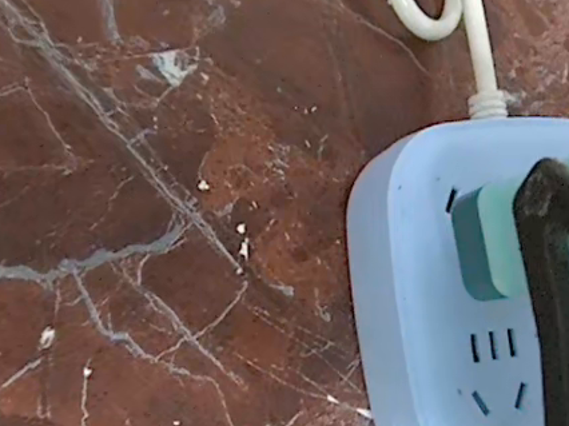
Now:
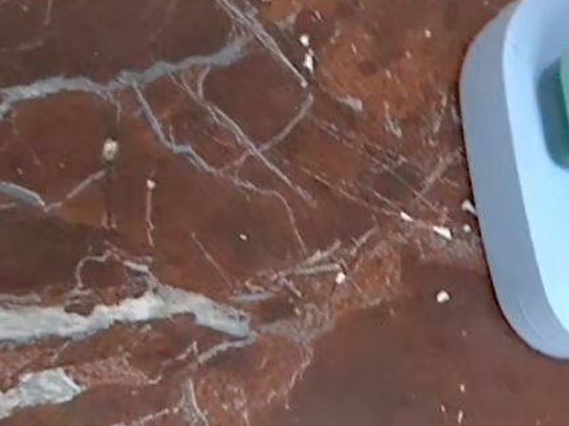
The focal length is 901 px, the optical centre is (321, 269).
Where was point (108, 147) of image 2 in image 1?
[46, 336]
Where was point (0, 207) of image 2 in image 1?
out of view
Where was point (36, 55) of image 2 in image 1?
out of view
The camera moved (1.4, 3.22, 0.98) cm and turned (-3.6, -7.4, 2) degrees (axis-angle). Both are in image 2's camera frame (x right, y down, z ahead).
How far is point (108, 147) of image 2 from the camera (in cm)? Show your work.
Same point in image 1: (46, 336)
Lens distortion: small, but non-square pixels can throw off triangulation
Depth by eye: about 22.9 cm
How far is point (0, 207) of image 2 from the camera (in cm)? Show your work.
Same point in image 1: out of view, so can't triangulate
Depth by eye: about 22.0 cm
